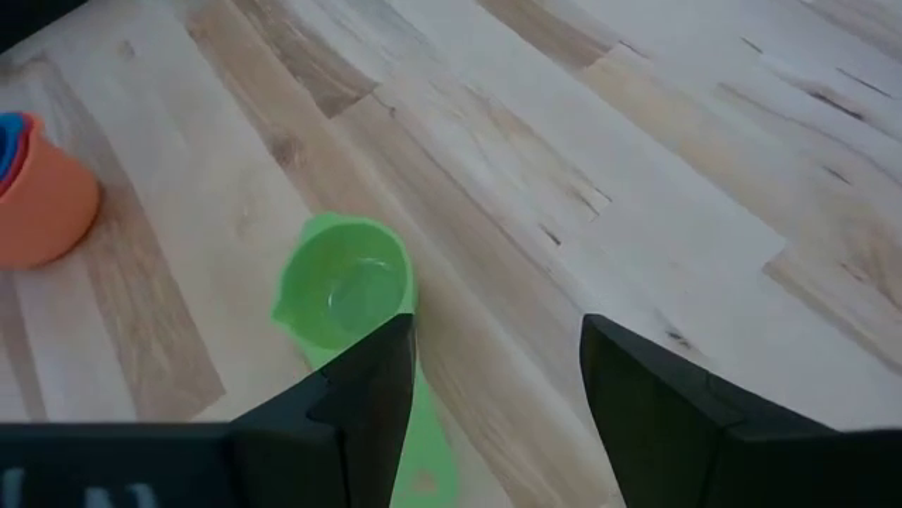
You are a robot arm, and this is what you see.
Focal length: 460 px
Measured sideways from the fingers, the position of the green cup at pixel x=348, y=282 is 6.8 cm left.
